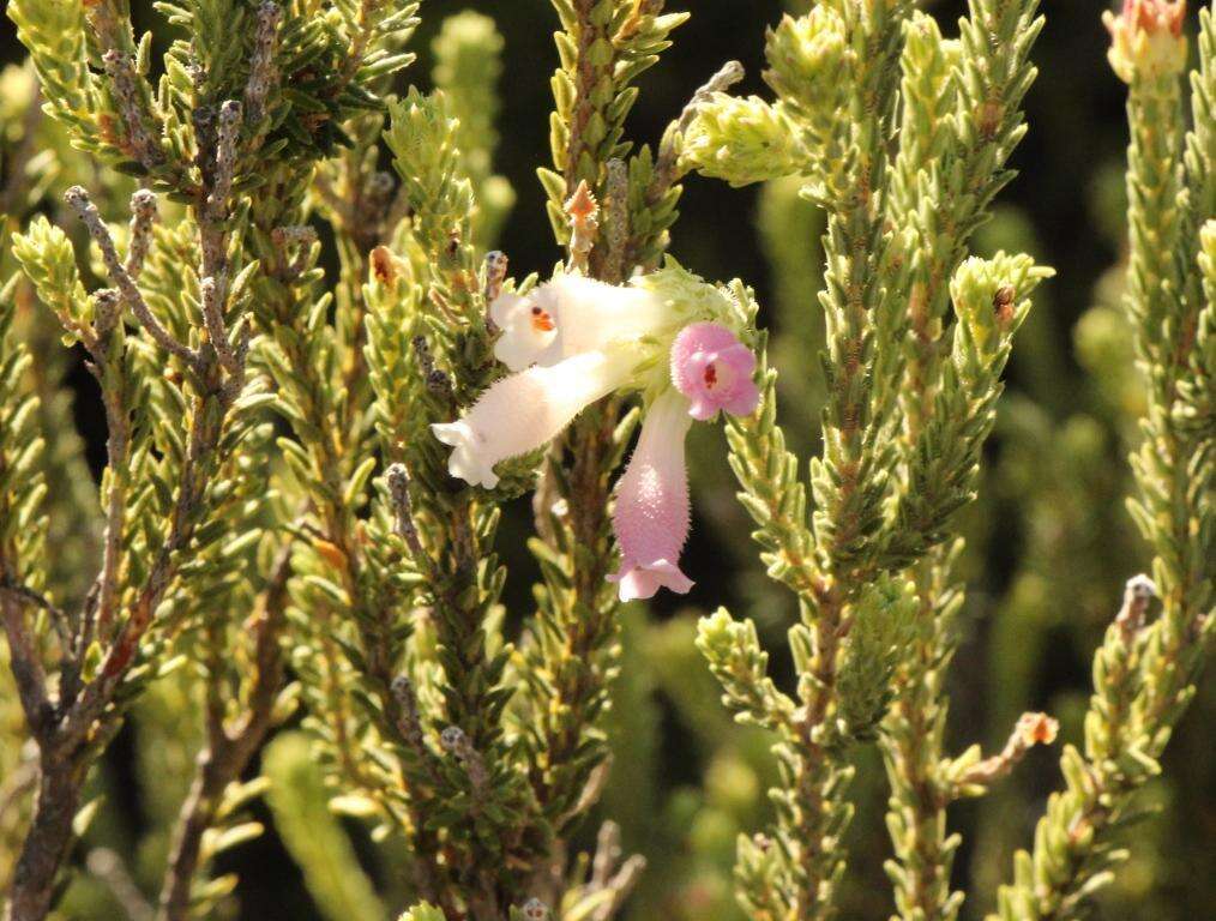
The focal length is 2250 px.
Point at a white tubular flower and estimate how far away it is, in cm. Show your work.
Location: (528, 410)
Opposite edges: (447, 458), (632, 351)
Span in pixels = sqrt((632 - 447)^2 + (458 - 351)^2) = 214 px
True span: about 2.0 cm
Depth = focal length * true span / span in pixels = 2250 * 2.0 / 214 = 21.0 cm
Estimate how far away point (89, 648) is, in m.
0.231
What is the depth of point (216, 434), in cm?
21.9
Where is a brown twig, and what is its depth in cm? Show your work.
Location: (124, 277)
Opposite edges: (68, 190), (192, 367)
Span in pixels = sqrt((192 - 68)^2 + (367 - 190)^2) = 216 px
True span: about 2.0 cm
Depth = focal length * true span / span in pixels = 2250 * 2.0 / 216 = 20.8 cm
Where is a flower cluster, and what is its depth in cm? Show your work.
Location: (602, 362)
Opposite edges: (583, 277), (661, 587)
Span in pixels = sqrt((661 - 583)^2 + (587 - 277)^2) = 320 px
True span: about 2.9 cm
Depth = focal length * true span / span in pixels = 2250 * 2.9 / 320 = 20.4 cm
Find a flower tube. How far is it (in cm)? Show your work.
Location: (655, 504)
Opposite edges: (644, 596), (669, 390)
Span in pixels = sqrt((669 - 644)^2 + (596 - 390)^2) = 208 px
True span: about 1.9 cm
Depth = focal length * true span / span in pixels = 2250 * 1.9 / 208 = 20.6 cm
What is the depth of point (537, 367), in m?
0.209
